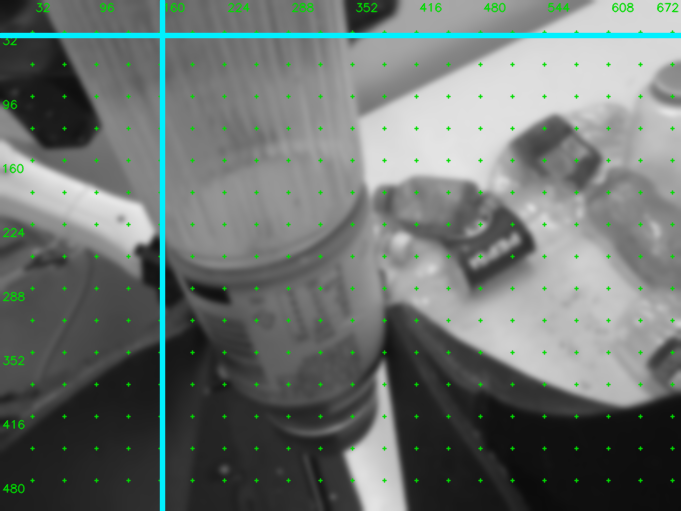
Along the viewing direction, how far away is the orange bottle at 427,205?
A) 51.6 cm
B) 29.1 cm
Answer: A) 51.6 cm
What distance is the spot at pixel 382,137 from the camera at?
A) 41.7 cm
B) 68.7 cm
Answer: B) 68.7 cm
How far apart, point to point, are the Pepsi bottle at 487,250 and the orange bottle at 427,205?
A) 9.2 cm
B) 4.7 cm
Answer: A) 9.2 cm
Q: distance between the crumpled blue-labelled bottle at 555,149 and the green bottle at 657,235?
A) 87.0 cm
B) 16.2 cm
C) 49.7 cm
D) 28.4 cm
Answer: B) 16.2 cm
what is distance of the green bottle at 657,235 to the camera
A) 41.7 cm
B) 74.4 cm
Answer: A) 41.7 cm
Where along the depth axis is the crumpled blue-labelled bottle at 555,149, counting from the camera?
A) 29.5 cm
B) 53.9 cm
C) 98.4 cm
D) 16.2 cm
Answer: B) 53.9 cm
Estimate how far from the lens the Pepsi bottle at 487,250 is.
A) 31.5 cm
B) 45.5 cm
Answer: B) 45.5 cm
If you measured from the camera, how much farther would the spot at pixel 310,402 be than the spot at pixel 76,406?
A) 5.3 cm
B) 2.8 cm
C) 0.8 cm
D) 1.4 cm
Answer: A) 5.3 cm
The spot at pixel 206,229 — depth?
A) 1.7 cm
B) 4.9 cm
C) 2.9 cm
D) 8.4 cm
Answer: D) 8.4 cm
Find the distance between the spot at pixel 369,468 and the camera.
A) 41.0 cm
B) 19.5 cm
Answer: A) 41.0 cm
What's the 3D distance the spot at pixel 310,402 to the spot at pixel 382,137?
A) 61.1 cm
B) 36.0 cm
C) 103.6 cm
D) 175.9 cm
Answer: A) 61.1 cm
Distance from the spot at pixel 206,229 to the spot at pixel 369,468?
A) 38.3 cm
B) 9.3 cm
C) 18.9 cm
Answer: A) 38.3 cm
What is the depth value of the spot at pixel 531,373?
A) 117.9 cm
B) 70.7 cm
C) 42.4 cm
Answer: C) 42.4 cm
